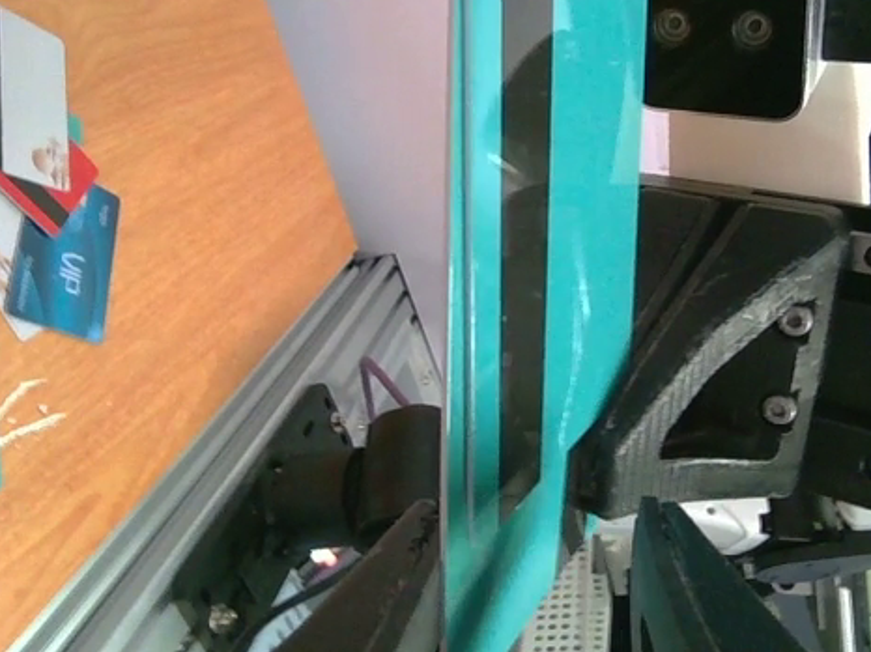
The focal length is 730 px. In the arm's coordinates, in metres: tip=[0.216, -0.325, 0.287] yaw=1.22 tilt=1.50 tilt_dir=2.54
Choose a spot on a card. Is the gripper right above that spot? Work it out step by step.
Card: pixel (58, 290)
Going straight down, the gripper lands at: (516, 543)
Error right in the picture ≈ 0.074 m (as if seen from straight overhead; perspective puts the point's pixel left of the landing spot)
Error up in the picture ≈ 0.210 m
Picture right, in the arm's axes = (cos(yaw), sin(yaw)) = (cos(1.22), sin(1.22)) = (0.344, 0.939)
Picture up, in the arm's axes = (-sin(yaw), cos(yaw)) = (-0.939, 0.344)
Move = error right × picture right + error up × picture up = 0.074 × (0.344, 0.939) + 0.210 × (-0.939, 0.344) = (-0.172, 0.142) m
Goal = tip + move = (0.216, -0.325) + (-0.172, 0.142) = (0.044, -0.183) m
Distance to move = √((-0.172)² + 0.142²) = 0.223 m
Lined up (within 0.02 m)? 0.223 ≥ 0.02, so no
